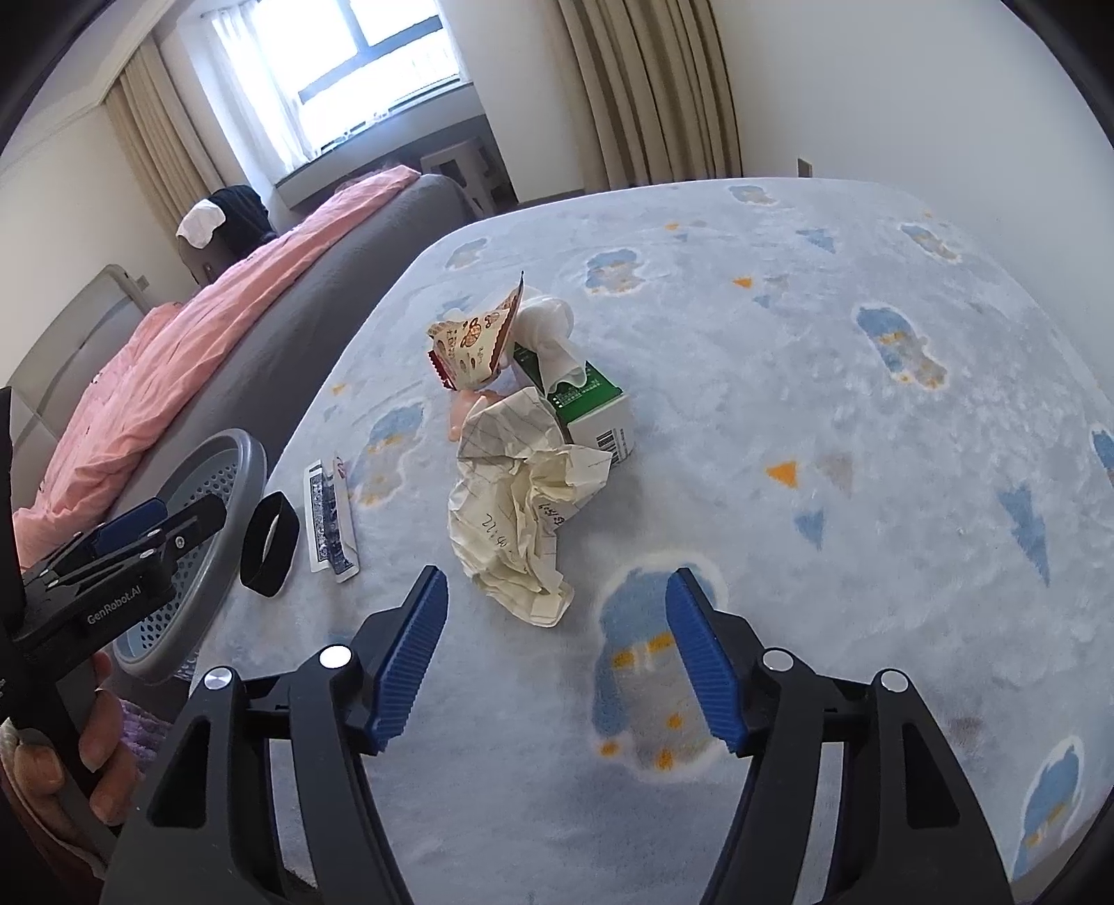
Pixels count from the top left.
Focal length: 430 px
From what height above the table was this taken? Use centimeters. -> 16.1 cm.
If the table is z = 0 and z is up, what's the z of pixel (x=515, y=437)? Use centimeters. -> 4.6 cm.
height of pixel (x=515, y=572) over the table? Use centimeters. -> 1.6 cm.
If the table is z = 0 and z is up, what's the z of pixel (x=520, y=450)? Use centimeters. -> 4.1 cm.
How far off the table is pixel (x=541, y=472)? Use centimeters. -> 3.8 cm.
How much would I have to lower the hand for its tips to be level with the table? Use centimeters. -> 4.2 cm.
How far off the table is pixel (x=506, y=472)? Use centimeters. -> 3.6 cm.
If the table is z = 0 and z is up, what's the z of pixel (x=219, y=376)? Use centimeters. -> 2.3 cm.
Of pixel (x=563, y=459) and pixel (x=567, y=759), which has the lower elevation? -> Pixel (x=567, y=759).
